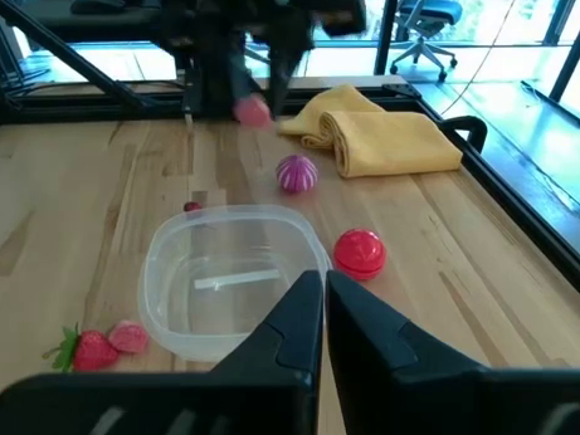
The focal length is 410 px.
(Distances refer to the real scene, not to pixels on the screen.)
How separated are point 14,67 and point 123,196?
351 millimetres

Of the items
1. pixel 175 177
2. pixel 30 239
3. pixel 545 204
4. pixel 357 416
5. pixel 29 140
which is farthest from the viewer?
pixel 545 204

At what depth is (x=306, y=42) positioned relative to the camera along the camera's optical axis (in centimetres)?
35.0

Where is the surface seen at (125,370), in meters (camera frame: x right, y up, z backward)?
(-0.139, -0.129, -0.341)

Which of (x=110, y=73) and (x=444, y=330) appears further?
(x=110, y=73)

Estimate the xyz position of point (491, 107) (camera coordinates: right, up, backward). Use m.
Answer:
(1.569, 0.858, -3.174)

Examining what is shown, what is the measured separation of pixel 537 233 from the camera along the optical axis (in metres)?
0.493

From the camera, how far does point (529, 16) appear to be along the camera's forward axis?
353.0cm

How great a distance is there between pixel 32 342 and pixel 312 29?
372 millimetres

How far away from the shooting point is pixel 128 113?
2.298ft

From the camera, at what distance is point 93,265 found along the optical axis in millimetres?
433

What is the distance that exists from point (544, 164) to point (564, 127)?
66.2 centimetres

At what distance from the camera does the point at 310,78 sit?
2.831 feet

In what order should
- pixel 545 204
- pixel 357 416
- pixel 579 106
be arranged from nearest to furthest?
1. pixel 357 416
2. pixel 545 204
3. pixel 579 106

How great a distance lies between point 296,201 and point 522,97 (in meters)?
3.545

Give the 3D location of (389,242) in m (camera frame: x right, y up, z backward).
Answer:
(0.118, -0.029, -0.487)

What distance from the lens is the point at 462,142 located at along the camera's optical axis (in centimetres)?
66.1

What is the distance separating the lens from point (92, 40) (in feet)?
3.268

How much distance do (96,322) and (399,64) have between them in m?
3.793

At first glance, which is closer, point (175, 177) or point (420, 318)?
point (420, 318)

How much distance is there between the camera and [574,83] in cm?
343.3

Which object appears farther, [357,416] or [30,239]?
[30,239]

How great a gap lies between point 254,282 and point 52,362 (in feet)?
0.630
